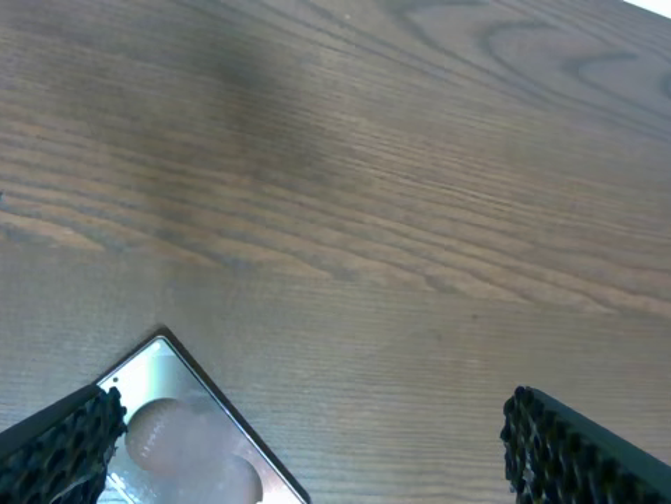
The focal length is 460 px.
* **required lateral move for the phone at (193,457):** Left.
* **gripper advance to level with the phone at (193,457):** 13.5cm.
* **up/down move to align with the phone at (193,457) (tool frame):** Down: 17.7cm.
